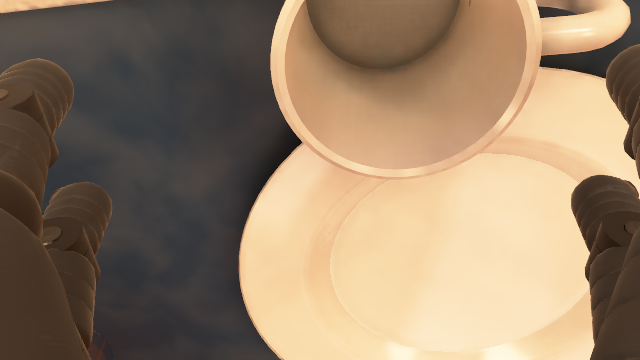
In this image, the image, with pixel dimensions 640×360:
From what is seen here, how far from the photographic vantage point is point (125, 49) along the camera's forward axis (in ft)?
0.758

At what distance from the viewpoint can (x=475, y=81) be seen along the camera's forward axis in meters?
0.175

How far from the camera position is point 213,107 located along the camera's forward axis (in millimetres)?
247

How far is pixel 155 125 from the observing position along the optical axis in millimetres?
253

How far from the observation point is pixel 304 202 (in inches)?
10.08

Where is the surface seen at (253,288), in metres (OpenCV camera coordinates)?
(-0.038, 0.063, 0.291)

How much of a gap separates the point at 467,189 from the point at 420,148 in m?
0.105

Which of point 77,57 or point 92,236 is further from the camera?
point 77,57

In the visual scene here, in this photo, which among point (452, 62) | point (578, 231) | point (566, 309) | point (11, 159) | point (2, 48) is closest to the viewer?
point (11, 159)

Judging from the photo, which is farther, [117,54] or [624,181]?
[117,54]

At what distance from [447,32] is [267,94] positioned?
8.7 centimetres

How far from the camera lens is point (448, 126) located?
0.172 meters

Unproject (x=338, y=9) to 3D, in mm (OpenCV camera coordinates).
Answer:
(8, -72, 212)

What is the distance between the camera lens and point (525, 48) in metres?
0.140

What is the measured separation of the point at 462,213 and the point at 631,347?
22.7 centimetres

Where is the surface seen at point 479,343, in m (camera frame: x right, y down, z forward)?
(0.106, 0.109, 0.335)

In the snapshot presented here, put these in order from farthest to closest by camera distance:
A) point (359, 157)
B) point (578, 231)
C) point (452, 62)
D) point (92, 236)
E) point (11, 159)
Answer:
point (578, 231) > point (452, 62) > point (359, 157) > point (92, 236) > point (11, 159)

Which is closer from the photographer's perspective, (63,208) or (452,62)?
(63,208)

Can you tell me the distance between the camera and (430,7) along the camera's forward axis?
8.29 inches

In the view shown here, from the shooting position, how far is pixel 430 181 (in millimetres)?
262

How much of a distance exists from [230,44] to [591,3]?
0.144m

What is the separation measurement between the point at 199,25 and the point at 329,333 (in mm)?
199

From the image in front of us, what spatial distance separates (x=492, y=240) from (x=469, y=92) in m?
0.134
